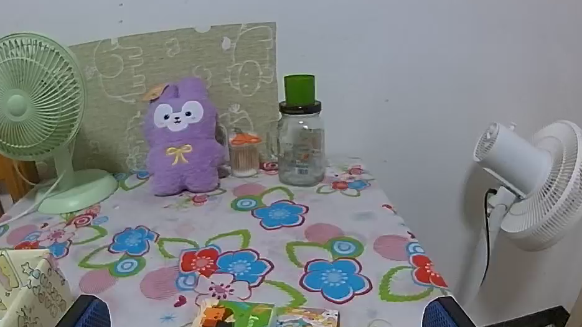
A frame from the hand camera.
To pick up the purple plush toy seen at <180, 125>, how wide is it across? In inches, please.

5.0

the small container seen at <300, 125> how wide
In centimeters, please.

7.7

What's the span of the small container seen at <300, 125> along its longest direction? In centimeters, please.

18.9

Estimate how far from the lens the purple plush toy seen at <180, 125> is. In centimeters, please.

65.7

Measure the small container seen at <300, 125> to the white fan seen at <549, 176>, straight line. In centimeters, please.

50.8

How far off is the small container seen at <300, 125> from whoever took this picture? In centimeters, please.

63.0

